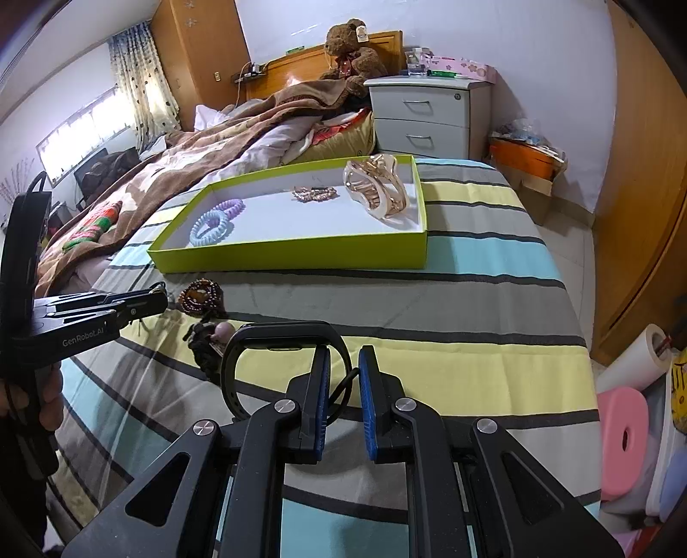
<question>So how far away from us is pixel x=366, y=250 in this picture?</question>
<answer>Roughly 181 mm.</answer>
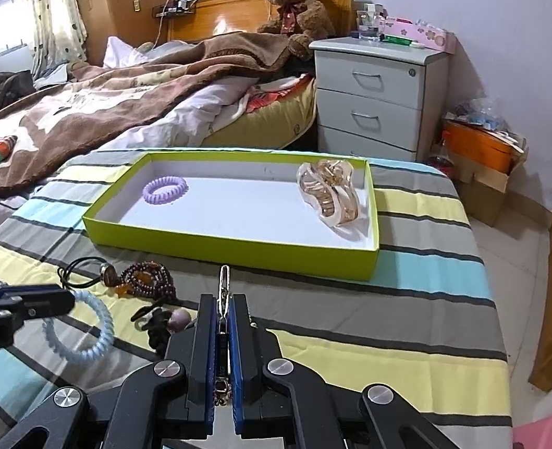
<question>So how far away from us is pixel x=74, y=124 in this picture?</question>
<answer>Roughly 729 mm.</answer>
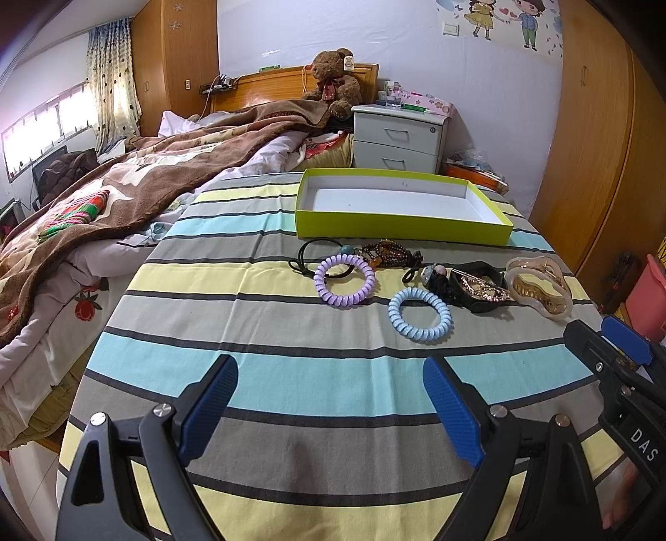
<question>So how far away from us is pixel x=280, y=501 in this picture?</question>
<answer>Roughly 103 mm.</answer>
